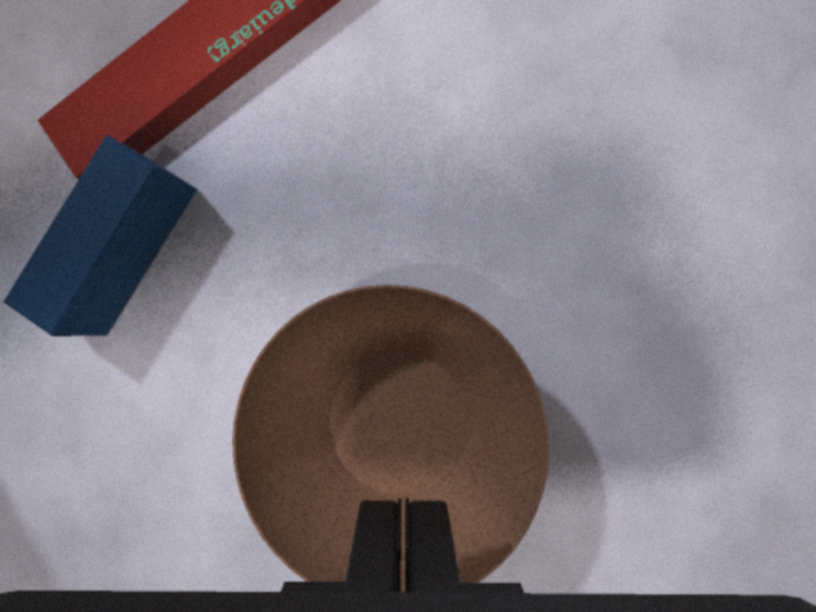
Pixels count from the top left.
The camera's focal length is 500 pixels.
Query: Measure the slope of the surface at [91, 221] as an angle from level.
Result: Approx. 0 degrees
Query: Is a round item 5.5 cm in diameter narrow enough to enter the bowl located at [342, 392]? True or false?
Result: True
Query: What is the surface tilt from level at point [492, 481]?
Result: Approx. 55 degrees
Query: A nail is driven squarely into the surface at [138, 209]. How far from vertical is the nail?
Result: Approx. 89 degrees
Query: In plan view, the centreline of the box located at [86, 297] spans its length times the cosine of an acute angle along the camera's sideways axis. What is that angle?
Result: Approx. 58 degrees
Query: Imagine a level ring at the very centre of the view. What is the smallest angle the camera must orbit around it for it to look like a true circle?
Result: Approx. 6 degrees
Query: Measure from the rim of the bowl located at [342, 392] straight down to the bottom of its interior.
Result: Approx. 4.0 cm
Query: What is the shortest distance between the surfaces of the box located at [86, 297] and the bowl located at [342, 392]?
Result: Approx. 8.3 cm
